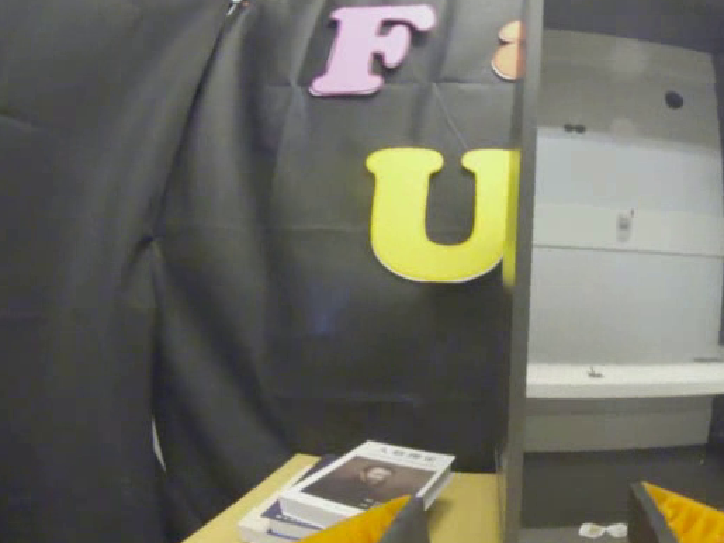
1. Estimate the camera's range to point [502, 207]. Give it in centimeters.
87 centimeters.
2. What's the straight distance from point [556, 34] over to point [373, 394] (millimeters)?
About 907 millimeters apart.
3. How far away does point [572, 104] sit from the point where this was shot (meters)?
Approximately 0.67 meters.
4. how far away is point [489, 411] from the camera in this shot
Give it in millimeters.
The camera is 860 millimeters from point [489, 411].
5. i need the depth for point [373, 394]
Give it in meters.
The camera is 0.94 meters from point [373, 394].
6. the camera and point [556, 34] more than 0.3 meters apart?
yes
